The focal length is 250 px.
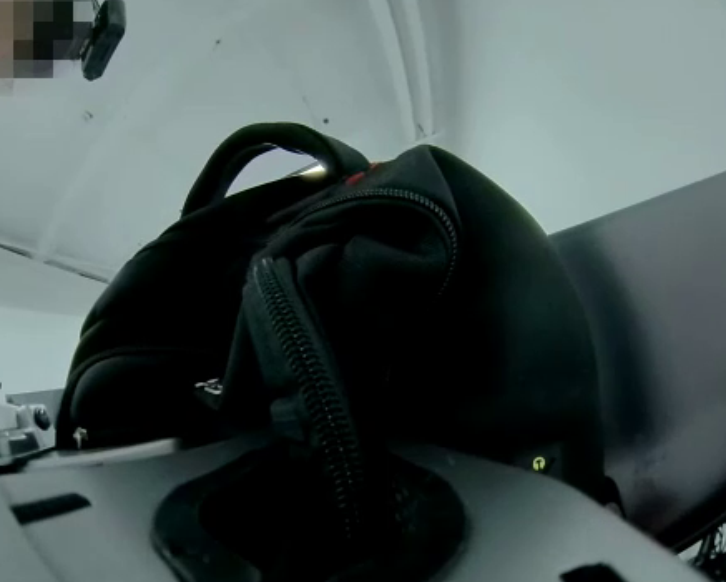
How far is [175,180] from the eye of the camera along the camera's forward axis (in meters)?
2.14

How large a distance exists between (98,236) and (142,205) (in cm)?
97.0

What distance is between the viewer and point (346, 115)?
2.17m

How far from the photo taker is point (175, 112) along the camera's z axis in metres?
1.51

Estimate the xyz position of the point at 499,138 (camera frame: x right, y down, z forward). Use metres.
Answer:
(0.888, -0.966, 1.423)

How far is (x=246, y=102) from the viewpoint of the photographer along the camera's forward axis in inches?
68.15

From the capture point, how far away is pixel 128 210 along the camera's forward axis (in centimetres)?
216.4

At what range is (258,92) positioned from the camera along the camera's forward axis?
1688 millimetres

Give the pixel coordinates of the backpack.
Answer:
(456, 305)

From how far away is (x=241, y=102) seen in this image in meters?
1.71

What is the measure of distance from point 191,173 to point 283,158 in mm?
995

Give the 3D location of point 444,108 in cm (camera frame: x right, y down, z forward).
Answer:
(72.7, -153.6, 189.1)

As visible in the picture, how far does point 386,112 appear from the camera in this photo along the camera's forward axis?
2212mm

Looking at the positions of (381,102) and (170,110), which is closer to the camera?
(170,110)

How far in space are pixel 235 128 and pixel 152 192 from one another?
1.24 metres

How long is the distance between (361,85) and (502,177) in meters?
1.42

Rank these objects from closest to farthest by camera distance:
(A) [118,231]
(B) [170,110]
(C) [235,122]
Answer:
(B) [170,110]
(C) [235,122]
(A) [118,231]

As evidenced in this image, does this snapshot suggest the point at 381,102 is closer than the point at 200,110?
No
